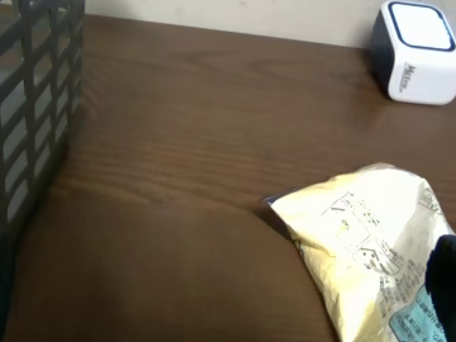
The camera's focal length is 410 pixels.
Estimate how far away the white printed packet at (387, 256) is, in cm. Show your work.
True size ≈ 9.1 cm
Opposite edges: (319, 289), (448, 227)
Size in the image = √((448 − 319)² + (289 − 227)²) = 143 px
Distance from the camera = focal length × true size / size in the image = 410 × 9.1 / 143 = 26.1 cm
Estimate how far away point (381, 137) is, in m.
0.417
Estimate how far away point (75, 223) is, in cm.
28.0
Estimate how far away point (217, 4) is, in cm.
56.9
